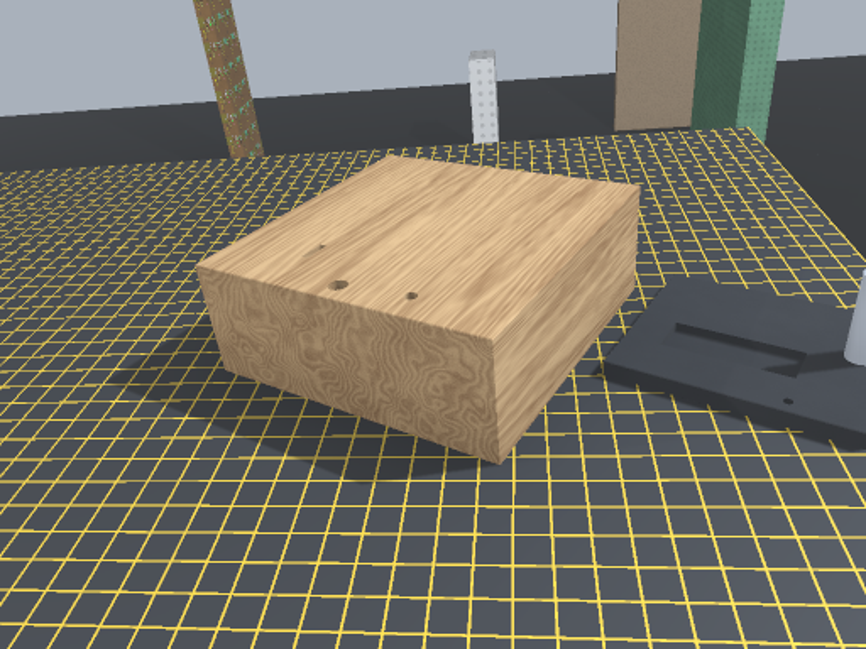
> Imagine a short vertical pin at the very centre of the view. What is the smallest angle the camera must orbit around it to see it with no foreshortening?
roughly 31 degrees
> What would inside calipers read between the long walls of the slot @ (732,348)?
roughly 1 inch
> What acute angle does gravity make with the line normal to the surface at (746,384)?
roughly 0 degrees
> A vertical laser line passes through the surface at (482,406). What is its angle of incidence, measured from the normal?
roughly 90 degrees
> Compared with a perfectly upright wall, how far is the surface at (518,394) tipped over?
roughly 0 degrees
